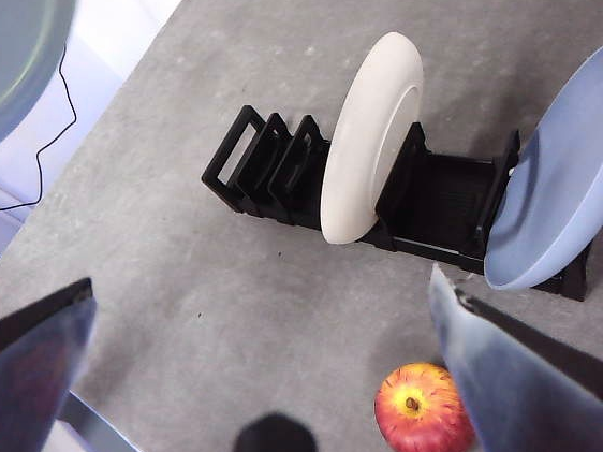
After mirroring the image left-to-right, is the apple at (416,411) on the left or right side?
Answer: Left
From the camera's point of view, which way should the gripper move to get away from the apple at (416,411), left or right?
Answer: Left
